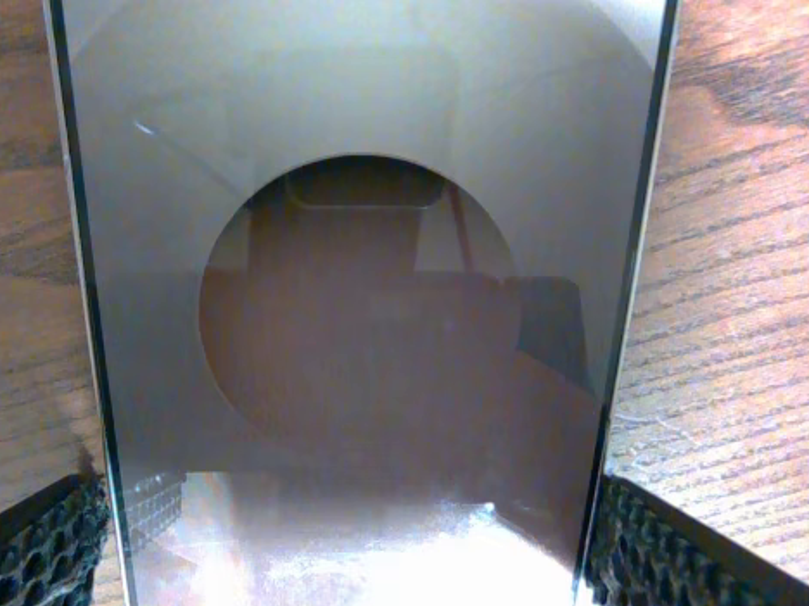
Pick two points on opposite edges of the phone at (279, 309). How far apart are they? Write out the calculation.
Actual size ≈ 8.6 cm
Endpoints: (87, 309), (628, 309)
Apparent size = 628 - 87 = 541 px
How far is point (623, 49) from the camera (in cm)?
7.8
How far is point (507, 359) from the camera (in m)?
0.09
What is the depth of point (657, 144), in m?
0.08
